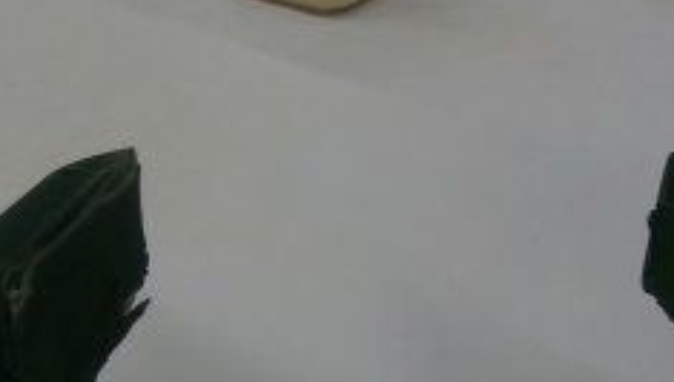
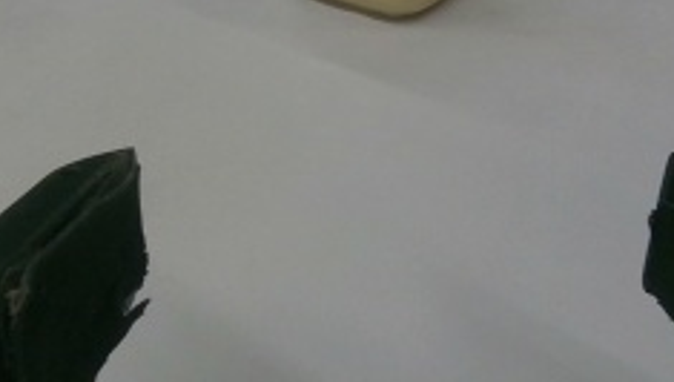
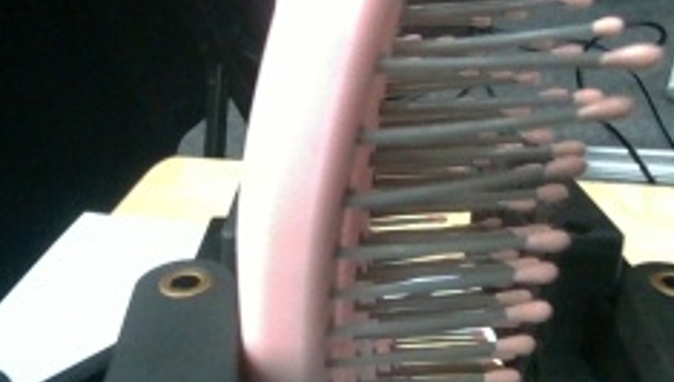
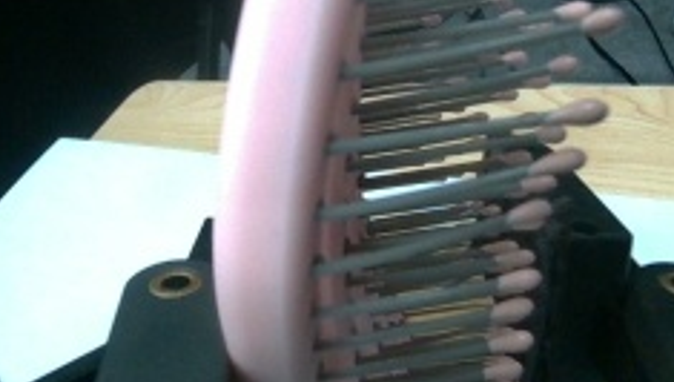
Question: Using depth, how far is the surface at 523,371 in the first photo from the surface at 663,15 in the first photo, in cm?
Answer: 25.8

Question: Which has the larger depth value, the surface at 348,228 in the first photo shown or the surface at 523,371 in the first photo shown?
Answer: surface at 348,228 in the first photo shown

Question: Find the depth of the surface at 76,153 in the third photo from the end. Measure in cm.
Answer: 23.4

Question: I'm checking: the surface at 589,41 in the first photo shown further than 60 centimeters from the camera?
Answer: No.

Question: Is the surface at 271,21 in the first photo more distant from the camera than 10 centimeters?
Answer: Yes.

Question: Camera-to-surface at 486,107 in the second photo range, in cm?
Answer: 25.3

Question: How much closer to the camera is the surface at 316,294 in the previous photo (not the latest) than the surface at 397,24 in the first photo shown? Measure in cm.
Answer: 26.0

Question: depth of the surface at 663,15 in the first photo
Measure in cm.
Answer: 34.0

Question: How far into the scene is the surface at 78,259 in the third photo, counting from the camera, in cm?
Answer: 51.1

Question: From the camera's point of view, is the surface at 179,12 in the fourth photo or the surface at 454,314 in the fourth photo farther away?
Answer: surface at 179,12 in the fourth photo

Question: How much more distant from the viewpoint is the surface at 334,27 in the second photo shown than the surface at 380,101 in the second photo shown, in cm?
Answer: 4.8

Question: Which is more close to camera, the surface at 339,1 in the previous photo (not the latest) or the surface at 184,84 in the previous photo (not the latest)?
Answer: surface at 339,1 in the previous photo (not the latest)

